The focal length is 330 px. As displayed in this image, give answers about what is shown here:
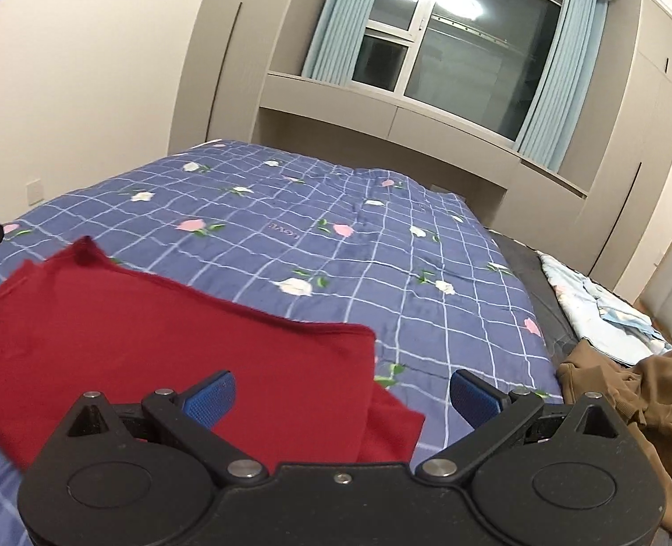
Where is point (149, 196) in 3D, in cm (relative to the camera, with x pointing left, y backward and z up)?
(37.2, -57.7, 15.7)

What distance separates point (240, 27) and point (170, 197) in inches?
56.20

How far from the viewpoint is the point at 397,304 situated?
0.460 metres

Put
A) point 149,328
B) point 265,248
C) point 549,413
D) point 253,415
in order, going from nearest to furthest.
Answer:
point 549,413
point 253,415
point 149,328
point 265,248

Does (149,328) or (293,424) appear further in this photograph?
(149,328)

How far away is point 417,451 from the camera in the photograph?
0.833 ft

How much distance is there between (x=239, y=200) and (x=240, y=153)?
44.9cm

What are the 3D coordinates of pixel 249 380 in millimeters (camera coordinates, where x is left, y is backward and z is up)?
(74, -267, -91)

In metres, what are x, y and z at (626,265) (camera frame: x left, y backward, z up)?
(-1.840, -1.511, 0.082)

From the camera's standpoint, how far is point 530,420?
0.070m

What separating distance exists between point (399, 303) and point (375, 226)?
11.73 inches

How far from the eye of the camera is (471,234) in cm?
85.6

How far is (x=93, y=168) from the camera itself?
1.217m

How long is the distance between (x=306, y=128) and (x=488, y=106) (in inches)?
53.22

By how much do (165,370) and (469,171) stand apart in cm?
164.8

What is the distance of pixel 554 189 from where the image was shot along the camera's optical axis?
1471mm

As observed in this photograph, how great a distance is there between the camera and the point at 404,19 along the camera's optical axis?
1757 mm

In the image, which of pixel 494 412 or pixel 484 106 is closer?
pixel 494 412

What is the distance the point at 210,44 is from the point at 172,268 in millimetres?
1714

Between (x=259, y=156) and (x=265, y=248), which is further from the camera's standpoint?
(x=259, y=156)

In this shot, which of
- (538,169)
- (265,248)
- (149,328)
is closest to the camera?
(149,328)

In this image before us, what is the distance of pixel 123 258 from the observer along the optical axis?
39.0cm

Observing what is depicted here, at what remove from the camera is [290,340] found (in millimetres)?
325
